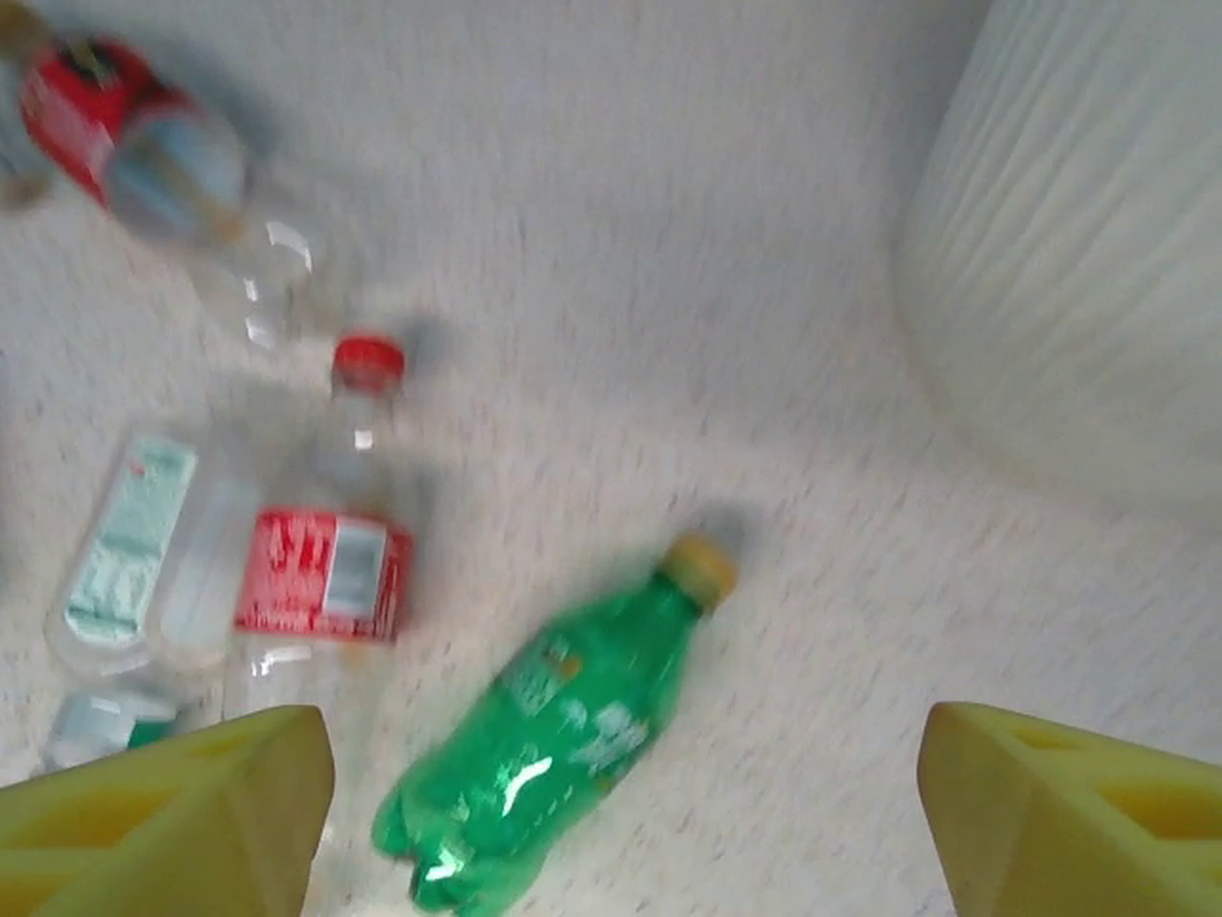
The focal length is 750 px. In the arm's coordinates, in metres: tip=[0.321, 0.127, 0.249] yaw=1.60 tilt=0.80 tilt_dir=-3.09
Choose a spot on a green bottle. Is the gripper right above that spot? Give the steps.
Green bottle: pixel (552, 744)
Going straight down, the gripper lands at: (635, 734)
Gap right in the image: about -0.028 m
Gap up in the image: about -0.002 m
Image right, in the arm's axes = (cos(yaw), sin(yaw)) = (cos(1.60), sin(1.60)) = (-0.029, 1.000)
Image up, in the arm's axes = (-sin(yaw), cos(yaw)) = (-1.000, -0.029)
Move = gap right * image right + gap up * image up = -0.028 * (-0.029, 1.000) + (-0.002) * (-1.000, -0.029) = (0.003, -0.028) m
Goal = tip + move = (0.321, 0.127) + (0.003, -0.028) = (0.324, 0.099) m
Length of the move = sqrt(0.003^2 + (-0.028)^2) = 0.028 m
Lined up (within 0.02 m)? 0.028 >= 0.02, so no
